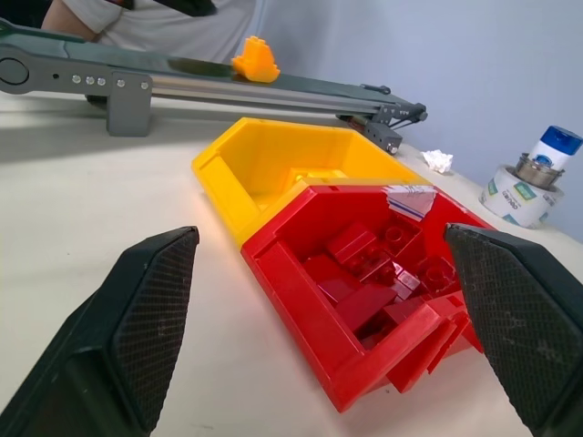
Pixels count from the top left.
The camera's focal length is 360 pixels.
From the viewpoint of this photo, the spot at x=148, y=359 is 3in away.
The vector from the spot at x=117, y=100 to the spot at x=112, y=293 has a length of 14in.
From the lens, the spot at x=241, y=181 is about 13in away.
